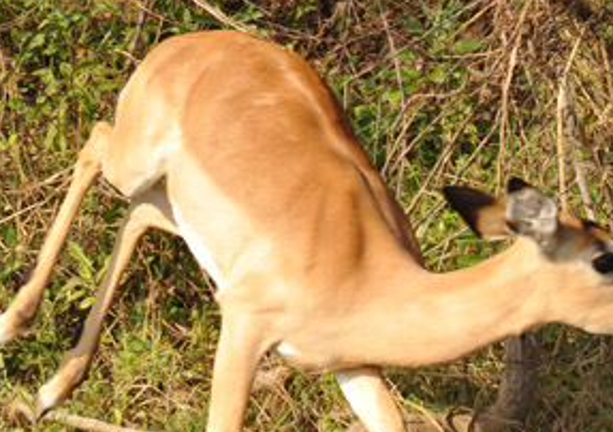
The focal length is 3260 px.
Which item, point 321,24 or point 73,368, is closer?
point 73,368

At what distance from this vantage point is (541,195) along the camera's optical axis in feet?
27.4

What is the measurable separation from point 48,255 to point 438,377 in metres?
1.50

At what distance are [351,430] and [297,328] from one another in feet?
4.65

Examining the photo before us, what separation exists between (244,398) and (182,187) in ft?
4.21

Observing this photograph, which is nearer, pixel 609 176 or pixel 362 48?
pixel 609 176

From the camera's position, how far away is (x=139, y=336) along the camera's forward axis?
11419 mm

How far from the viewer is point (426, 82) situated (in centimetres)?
1232

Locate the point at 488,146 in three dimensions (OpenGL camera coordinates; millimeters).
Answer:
(672, 257, -12044)

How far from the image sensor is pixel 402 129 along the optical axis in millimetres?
11680

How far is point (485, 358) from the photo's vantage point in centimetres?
1158

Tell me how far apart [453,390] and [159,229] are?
1193mm

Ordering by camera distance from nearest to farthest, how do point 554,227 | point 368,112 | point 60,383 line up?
1. point 554,227
2. point 60,383
3. point 368,112

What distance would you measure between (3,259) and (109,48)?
117 centimetres

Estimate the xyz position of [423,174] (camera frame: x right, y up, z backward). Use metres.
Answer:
(0.44, 0.16, -12.28)

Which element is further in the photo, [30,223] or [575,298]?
[30,223]

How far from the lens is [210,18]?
42.2ft

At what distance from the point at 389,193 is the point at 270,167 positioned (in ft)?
1.48

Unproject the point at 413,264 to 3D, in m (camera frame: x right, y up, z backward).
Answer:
(0.30, -0.14, -9.24)

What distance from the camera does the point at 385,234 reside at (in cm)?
936

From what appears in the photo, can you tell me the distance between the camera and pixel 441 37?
1221cm

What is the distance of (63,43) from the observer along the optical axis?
12547 millimetres

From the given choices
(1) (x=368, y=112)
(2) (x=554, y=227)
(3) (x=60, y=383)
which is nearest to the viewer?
(2) (x=554, y=227)
